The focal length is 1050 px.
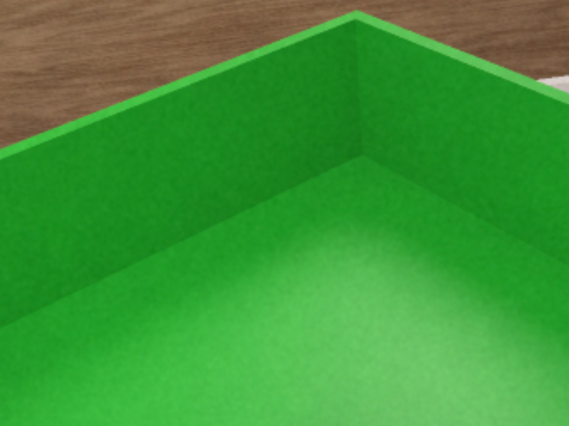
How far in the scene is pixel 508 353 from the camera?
39.0cm

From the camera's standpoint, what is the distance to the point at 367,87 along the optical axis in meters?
0.491

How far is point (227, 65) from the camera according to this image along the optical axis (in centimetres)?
44.6

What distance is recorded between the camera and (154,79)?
83.1 cm

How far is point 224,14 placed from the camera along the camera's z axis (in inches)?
31.87

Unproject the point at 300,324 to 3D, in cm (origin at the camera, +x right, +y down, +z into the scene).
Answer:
(0.6, 4.3, 41.2)

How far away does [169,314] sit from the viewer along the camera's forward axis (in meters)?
0.424

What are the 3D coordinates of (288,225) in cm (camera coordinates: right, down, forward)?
(0.2, 0.6, 47.0)

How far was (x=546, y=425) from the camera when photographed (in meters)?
0.360

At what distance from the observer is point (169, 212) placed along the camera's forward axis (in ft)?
1.491

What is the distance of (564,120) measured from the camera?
39.9 centimetres
